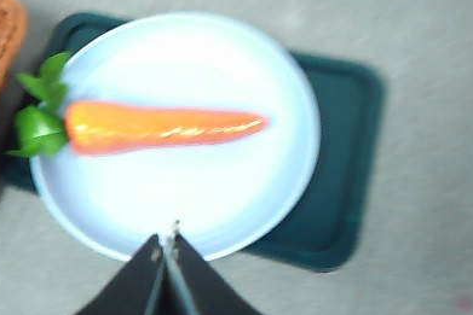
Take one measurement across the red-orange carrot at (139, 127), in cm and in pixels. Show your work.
Real size ≈ 13.7 cm
Edge pixels: (65, 127), (264, 127)
Size in the image = 264 - 65 = 199 px
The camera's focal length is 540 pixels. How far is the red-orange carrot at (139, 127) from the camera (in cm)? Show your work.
Distance from the camera = focal length × real size / size in the image = 540 × 13.7 / 199 = 37.2 cm
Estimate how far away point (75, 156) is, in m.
0.398
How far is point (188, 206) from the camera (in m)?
0.377
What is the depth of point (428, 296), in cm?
34.6
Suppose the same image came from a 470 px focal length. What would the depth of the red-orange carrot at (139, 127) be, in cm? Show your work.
Distance from the camera = focal length × real size / size in the image = 470 × 13.7 / 199 = 32.4 cm
